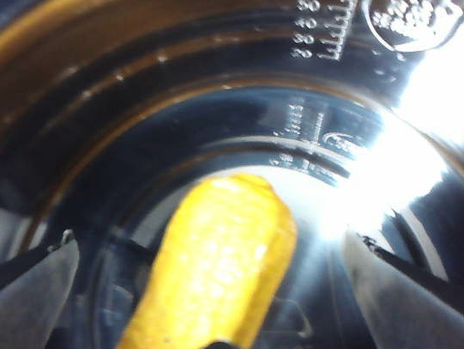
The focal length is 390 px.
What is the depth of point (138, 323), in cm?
11.9
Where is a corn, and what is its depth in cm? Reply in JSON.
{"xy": [214, 279], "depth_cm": 11.2}
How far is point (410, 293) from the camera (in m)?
0.098
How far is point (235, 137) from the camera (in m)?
0.183
